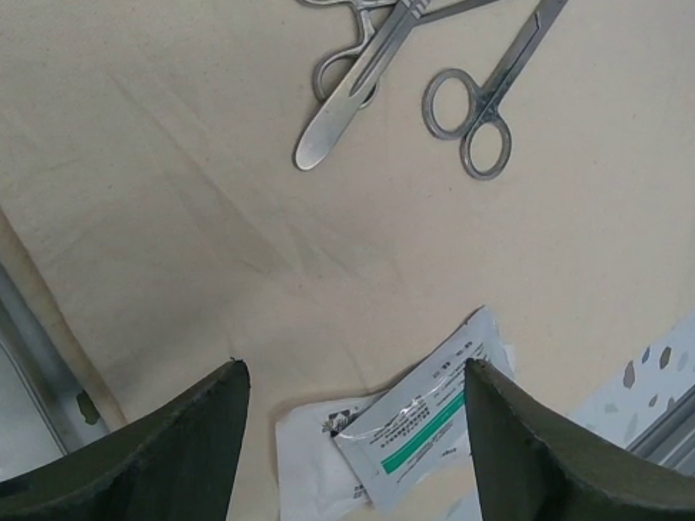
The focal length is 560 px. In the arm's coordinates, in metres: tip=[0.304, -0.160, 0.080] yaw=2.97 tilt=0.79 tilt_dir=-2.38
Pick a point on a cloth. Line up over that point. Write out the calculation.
Cloth: pixel (116, 72)
Spot straight below the gripper: (270, 304)
Gap right in the image ≈ -0.045 m
Gap up in the image ≈ 0.076 m
Image right, in the arm's axes = (cos(yaw), sin(yaw)) = (cos(2.97), sin(2.97)) = (-0.985, 0.171)
Image up, in the arm's axes = (-sin(yaw), cos(yaw)) = (-0.171, -0.985)
Move = gap right × image right + gap up × image up = -0.045 × (-0.985, 0.171) + 0.076 × (-0.171, -0.985) = (0.031, -0.083) m
Goal = tip + move = (0.304, -0.160) + (0.031, -0.083) = (0.335, -0.243) m
Distance to move = √(0.031² + (-0.083)²) = 0.089 m
Lined up to begin with (within 0.02 m)? 0.089 ≥ 0.02, so no
